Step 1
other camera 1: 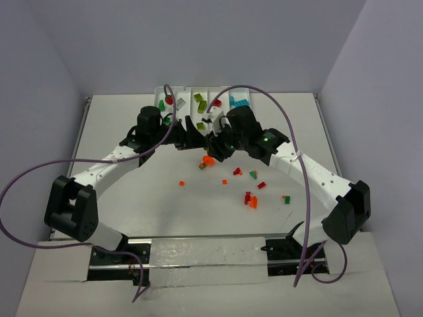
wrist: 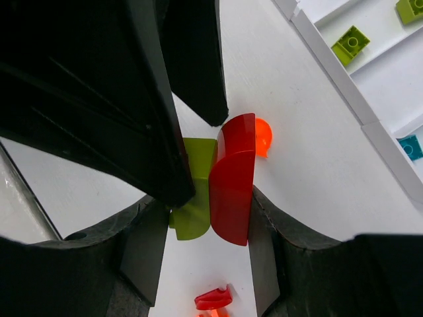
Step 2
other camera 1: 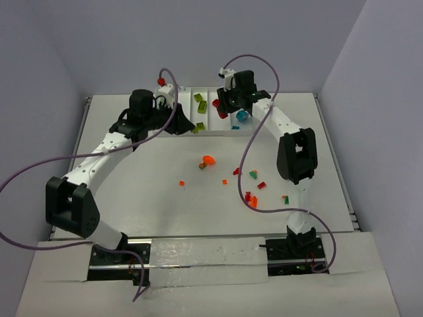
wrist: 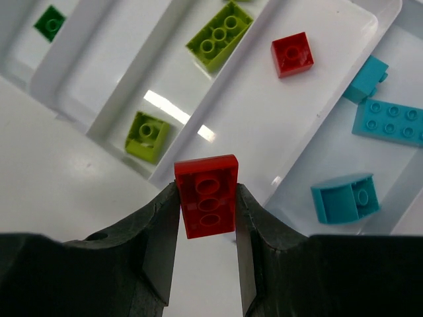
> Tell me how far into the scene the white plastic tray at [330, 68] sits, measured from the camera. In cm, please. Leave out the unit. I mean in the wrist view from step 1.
34.8
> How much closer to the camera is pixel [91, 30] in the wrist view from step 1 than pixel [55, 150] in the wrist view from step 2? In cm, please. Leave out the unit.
23.3
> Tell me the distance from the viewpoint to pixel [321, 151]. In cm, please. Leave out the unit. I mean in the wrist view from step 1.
35.9
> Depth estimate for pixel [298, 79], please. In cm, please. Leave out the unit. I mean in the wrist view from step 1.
36.3
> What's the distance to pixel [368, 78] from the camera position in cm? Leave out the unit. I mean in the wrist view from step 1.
35.6
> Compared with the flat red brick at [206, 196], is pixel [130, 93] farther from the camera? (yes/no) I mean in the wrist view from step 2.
Yes
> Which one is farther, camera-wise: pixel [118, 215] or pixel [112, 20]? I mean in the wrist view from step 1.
pixel [118, 215]
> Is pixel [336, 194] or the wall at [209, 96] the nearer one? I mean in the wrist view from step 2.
pixel [336, 194]
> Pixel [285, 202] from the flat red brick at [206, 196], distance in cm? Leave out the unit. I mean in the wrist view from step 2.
14.6
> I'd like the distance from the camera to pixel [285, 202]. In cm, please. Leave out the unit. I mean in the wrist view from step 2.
26.5
